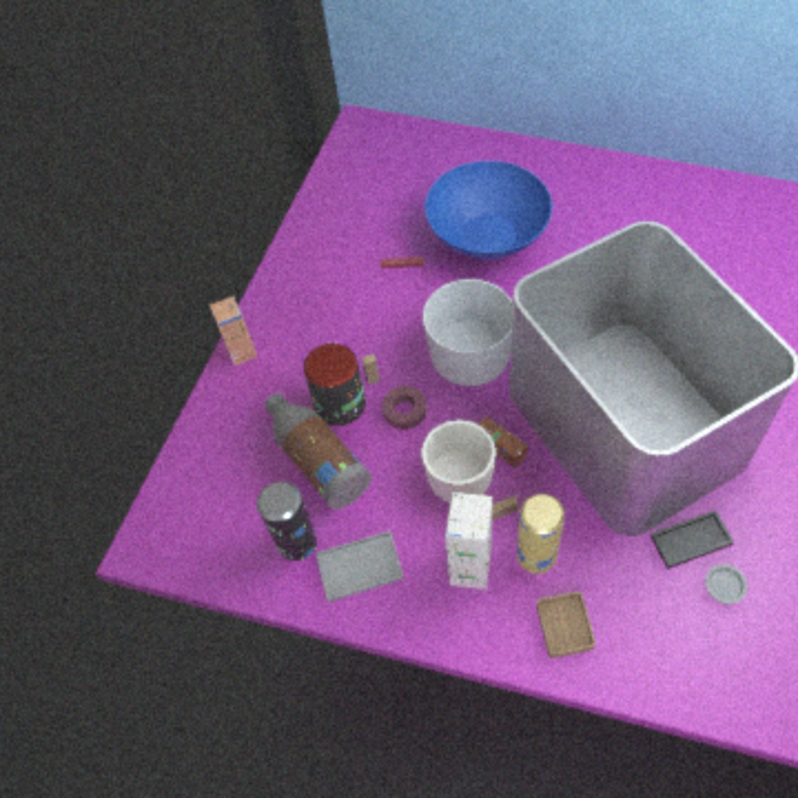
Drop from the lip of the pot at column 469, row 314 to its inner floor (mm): 87 mm
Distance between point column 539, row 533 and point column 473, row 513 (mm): 84 mm
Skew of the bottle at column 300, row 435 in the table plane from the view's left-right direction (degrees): 52 degrees
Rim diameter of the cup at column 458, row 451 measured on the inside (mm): 88 mm
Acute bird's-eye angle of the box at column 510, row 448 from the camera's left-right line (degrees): 42 degrees
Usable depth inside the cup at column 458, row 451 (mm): 65 mm
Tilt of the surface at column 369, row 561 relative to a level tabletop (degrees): 0 degrees
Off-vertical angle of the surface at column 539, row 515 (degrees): 89 degrees
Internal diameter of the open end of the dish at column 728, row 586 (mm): 43 mm
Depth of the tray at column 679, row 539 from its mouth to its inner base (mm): 8 mm
